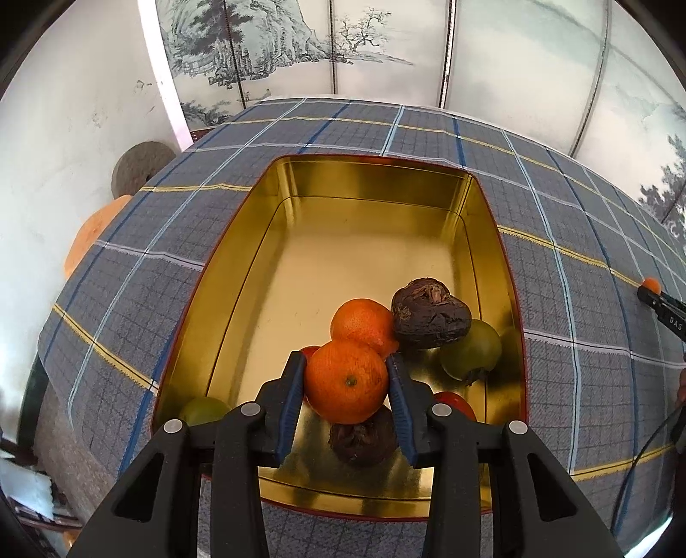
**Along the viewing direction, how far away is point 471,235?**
Roughly 7.6 inches.

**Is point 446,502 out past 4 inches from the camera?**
No.

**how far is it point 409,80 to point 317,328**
Roughly 35.7 inches.

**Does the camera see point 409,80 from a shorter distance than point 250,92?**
Yes.

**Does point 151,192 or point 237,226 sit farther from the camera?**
Point 151,192.

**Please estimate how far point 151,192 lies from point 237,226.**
Roughly 10.1 inches.

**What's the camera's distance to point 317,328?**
Roughly 6.7 inches.

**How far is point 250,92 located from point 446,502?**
Roughly 56.8 inches.

